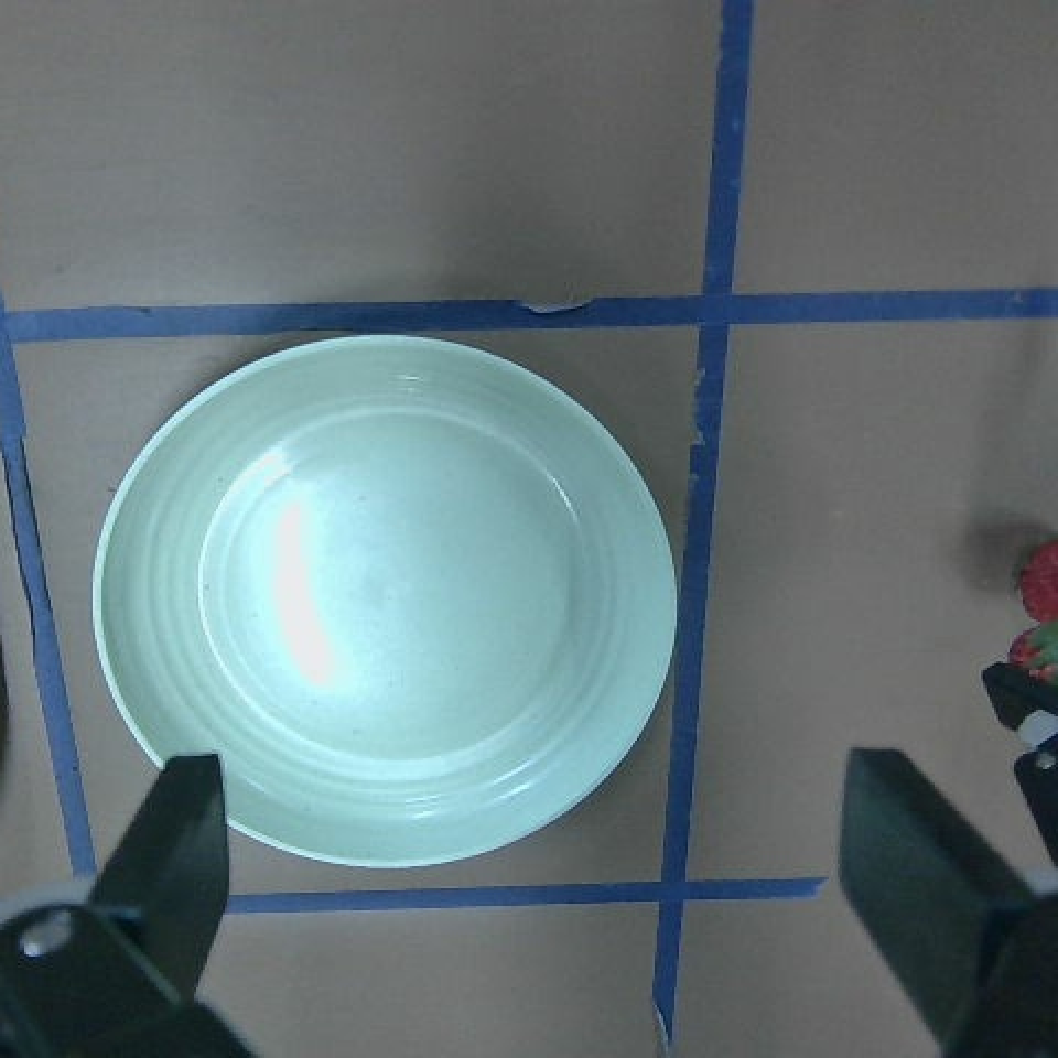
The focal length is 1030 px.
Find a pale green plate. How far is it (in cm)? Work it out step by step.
Pixel: (386, 598)
Endpoints: (91, 602), (677, 602)
Size in the image = 677 - 91 = 586 px
Actual size ~ 19.6 cm
Distance = focal length * actual size / size in the image = 1030 * 19.6 / 586 = 34.5 cm
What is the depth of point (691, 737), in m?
0.397
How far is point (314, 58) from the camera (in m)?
0.310
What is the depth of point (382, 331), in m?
0.339
